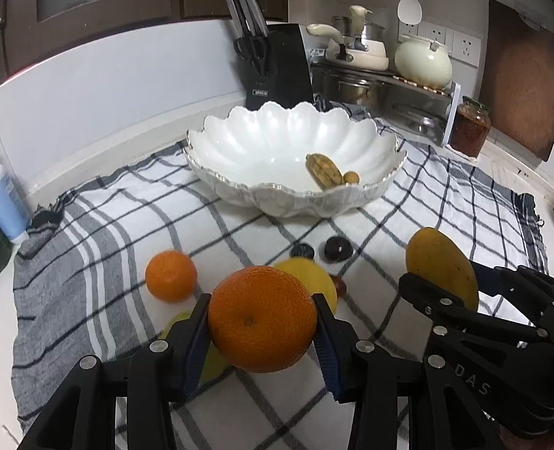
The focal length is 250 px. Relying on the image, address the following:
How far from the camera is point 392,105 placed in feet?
1.894

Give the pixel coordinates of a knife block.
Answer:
(277, 70)

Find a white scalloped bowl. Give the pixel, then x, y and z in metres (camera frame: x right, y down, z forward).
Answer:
[248,151], at (-0.044, -0.117, 0.384)

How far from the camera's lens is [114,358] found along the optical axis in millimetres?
149

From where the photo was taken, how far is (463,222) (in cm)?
28.8

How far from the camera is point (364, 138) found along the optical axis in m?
0.363

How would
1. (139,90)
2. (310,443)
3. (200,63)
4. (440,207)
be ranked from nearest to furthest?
(310,443), (440,207), (139,90), (200,63)

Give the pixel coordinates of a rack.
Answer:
[386, 78]

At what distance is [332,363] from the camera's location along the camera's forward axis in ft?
0.239

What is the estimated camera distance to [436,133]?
0.576 meters

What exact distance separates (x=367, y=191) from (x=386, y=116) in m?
0.547

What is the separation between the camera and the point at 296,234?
263mm

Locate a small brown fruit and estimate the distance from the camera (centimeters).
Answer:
(323, 167), 30.4 centimeters

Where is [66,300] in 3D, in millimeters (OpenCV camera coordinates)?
(-217, 76, 181)

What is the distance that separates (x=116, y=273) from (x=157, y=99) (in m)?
0.356

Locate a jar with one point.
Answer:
(470, 127)

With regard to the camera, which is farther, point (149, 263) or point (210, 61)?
point (210, 61)

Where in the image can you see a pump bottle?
(1, 196)

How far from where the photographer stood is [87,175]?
0.343 m

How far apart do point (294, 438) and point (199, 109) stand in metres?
0.555

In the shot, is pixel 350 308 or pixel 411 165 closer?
pixel 350 308

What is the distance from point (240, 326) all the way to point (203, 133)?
31.1cm

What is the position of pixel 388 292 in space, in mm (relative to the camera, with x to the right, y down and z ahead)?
(104, 61, 208)
